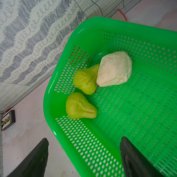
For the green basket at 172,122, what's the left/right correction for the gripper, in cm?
Measured sideways from the fingers, the position of the green basket at 172,122 is 17.6 centimetres right.
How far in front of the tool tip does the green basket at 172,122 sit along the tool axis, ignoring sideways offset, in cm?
Only counting the approach direction, the green basket at 172,122 is forward of the fingertip plane by 8.4 centimetres.
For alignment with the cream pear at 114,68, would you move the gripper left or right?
Relative to the gripper, the cream pear at 114,68 is on the right.
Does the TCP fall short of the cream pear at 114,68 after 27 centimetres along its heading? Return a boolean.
False
